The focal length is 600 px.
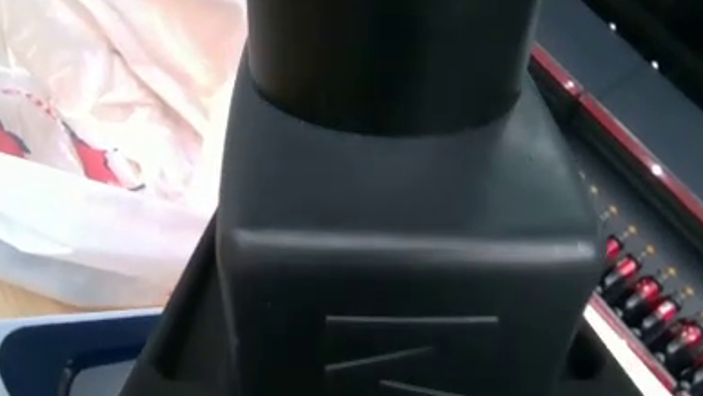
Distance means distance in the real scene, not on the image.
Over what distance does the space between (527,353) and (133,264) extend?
0.611 ft

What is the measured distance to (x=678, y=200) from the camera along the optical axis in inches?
77.48

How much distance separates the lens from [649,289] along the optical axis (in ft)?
6.578

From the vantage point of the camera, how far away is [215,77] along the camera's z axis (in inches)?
15.32

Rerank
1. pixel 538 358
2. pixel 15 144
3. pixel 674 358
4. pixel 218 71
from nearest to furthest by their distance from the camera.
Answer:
pixel 538 358 < pixel 15 144 < pixel 218 71 < pixel 674 358

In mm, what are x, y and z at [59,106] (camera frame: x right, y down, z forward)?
(-195, -61, 388)

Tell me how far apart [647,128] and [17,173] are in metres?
2.202

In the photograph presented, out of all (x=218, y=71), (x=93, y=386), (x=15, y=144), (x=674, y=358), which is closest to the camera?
(x=93, y=386)

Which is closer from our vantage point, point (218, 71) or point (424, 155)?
point (424, 155)

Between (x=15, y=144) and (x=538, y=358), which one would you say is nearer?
(x=538, y=358)

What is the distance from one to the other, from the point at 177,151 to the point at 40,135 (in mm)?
116

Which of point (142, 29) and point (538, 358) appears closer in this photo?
point (538, 358)

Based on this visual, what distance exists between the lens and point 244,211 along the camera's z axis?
55 mm

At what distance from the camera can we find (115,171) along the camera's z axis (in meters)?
0.382

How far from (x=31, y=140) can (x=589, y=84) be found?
211.0 centimetres

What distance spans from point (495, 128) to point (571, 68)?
89.14 inches

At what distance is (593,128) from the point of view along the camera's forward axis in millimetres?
2061

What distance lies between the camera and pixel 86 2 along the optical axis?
1.355 ft

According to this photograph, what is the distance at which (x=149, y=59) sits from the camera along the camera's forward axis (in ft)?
1.397

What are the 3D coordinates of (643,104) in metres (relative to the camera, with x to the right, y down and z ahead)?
(1.002, -0.319, 2.124)

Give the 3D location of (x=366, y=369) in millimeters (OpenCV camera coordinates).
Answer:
(1, 18, 62)

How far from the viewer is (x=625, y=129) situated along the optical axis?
80.06 inches

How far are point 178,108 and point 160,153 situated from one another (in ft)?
0.122
